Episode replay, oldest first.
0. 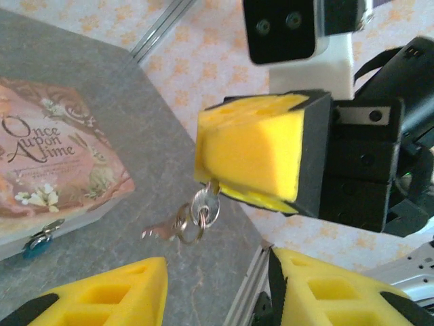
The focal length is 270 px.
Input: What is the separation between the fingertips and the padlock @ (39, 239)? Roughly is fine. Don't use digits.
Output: Two hundred forty-four millimetres.
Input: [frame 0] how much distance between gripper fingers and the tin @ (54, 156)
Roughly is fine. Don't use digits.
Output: Two hundred sixty-eight millimetres.
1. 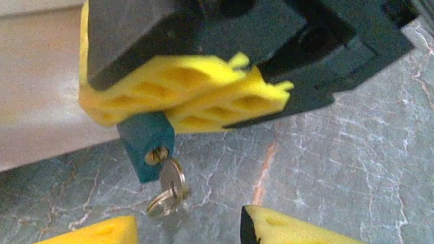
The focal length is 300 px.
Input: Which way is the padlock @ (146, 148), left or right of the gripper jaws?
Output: Left.
